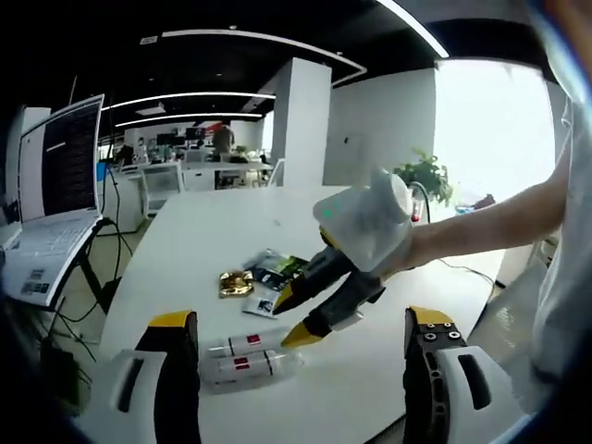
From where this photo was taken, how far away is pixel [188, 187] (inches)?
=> Depth: 79.7 in.
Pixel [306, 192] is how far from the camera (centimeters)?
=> Pixel [306, 192] sits about 113.1 cm away.
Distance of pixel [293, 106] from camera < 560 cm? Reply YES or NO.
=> YES
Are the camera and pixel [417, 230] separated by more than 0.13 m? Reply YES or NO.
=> YES
